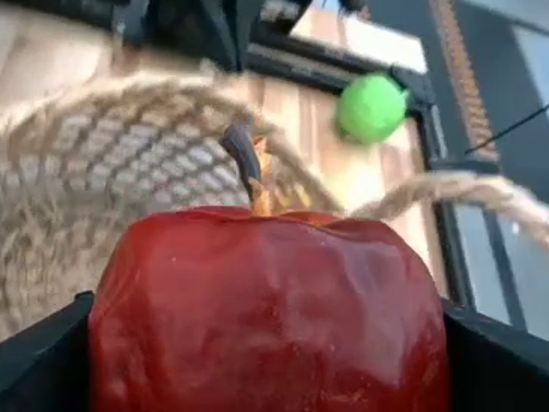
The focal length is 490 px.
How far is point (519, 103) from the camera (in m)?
2.275
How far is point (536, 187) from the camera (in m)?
1.995
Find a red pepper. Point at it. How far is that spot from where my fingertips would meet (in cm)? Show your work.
Where the fingertips would meet: at (268, 312), depth ≈ 10.9 cm
Red pepper: at (269, 357), depth ≈ 7.4 cm
Forward = object depth - fingertip depth = 7.4 - 10.9 = -3.5 cm
Right of the fingertips ≈ -0.3 cm
Down from the fingertips ≈ 0.1 cm
Total distance = sqrt(forward^2 + right^2 + down^2) = sqrt((-3.5)^2 + (-0.3)^2 + 0.1^2) = 3.5 cm
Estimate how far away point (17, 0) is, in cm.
54.9
